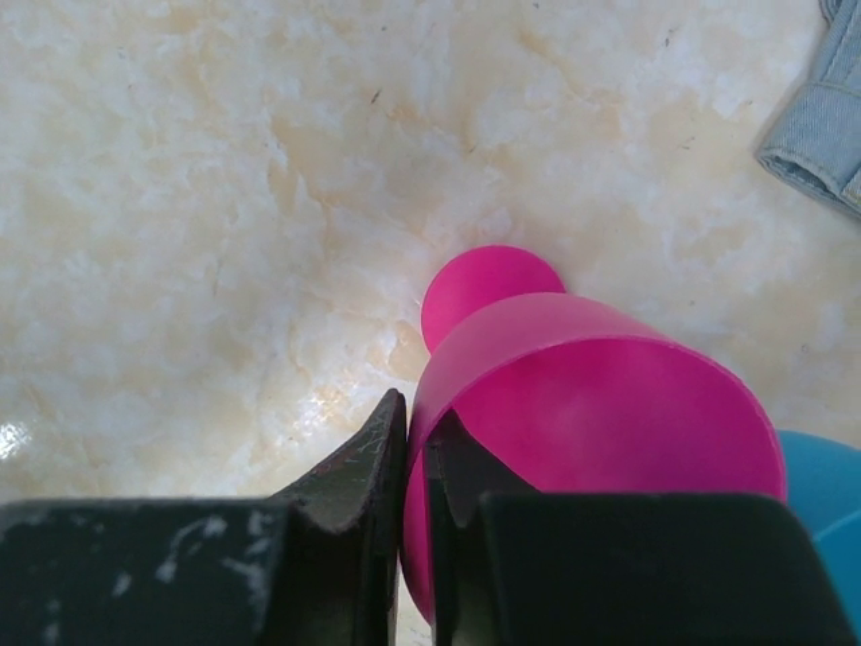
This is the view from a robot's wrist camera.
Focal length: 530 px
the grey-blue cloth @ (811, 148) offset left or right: right by 18.1 centimeters
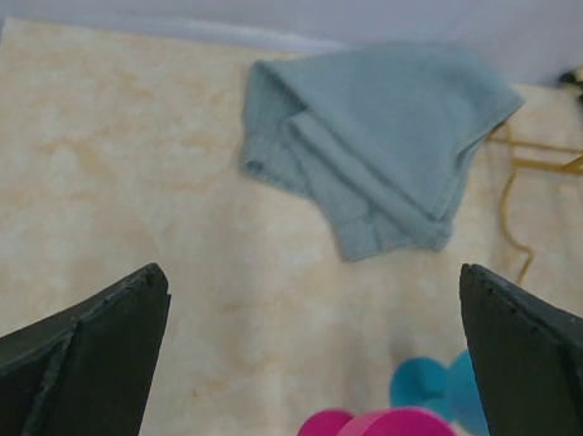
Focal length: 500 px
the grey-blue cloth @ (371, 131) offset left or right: right by 6.3 centimeters
